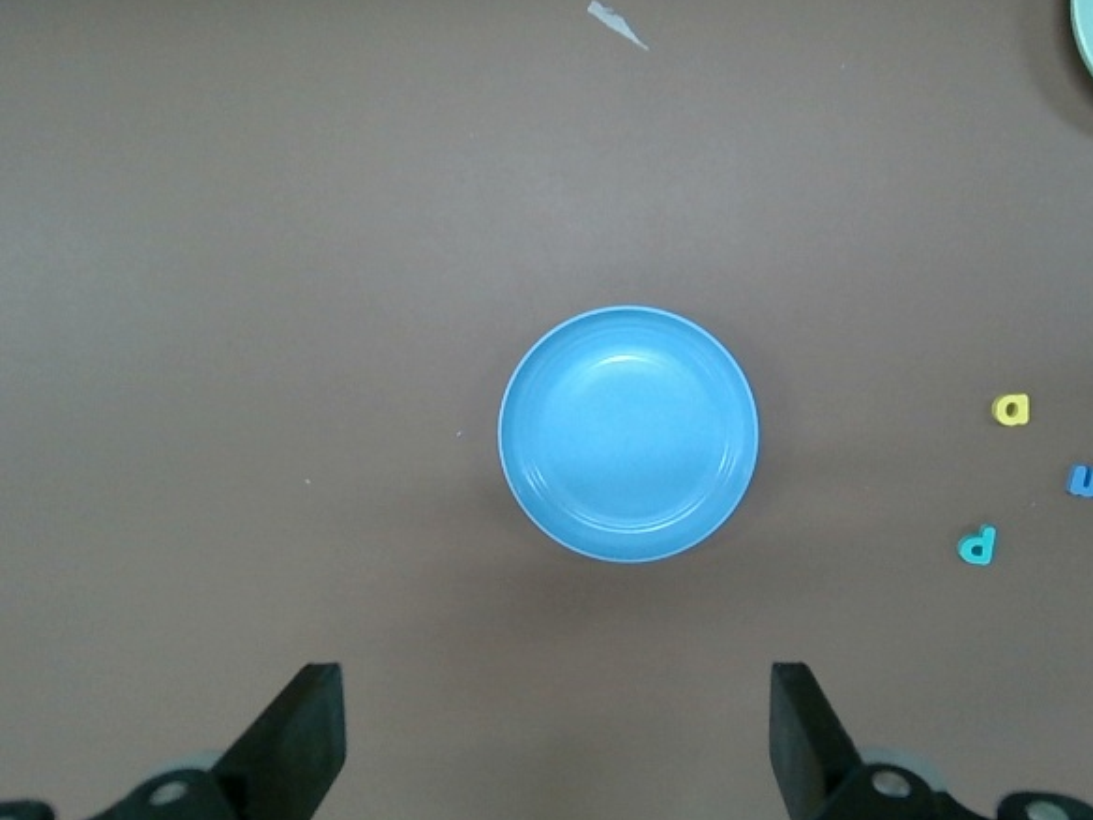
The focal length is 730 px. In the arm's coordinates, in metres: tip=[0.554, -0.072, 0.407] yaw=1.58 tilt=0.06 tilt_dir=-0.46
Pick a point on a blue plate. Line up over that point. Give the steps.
Blue plate: at (626, 414)
Where the gripper would land: (606, 409)
Offset right in the image ≈ 0.015 m
Offset up in the image ≈ -0.004 m
Image right, in the arm's axes = (cos(yaw), sin(yaw)) = (cos(1.58), sin(1.58)) = (-0.009, 1.000)
Image up, in the arm's axes = (-sin(yaw), cos(yaw)) = (-1.000, -0.009)
Move = offset right × image right + offset up × image up = 0.015 × (-0.009, 1.000) + (-0.004) × (-1.000, -0.009) = (0.004, 0.015) m
Goal = tip + move = (0.554, -0.072) + (0.004, 0.015) = (0.558, -0.057) m
Distance to move = √(0.004² + 0.015²) = 0.016 m
Lined up to begin with (within 0.02 m)? 0.016 < 0.02, so yes
